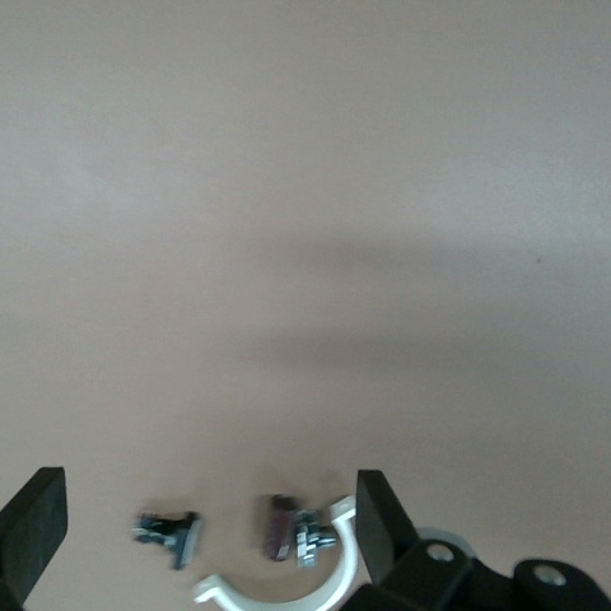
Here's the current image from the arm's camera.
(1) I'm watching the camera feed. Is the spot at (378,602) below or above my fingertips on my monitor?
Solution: below
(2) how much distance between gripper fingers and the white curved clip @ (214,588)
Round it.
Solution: around 44 cm
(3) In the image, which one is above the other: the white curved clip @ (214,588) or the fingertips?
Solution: the fingertips
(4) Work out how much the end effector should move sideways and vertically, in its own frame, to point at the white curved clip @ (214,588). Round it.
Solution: 2 cm to the left; 27 cm down
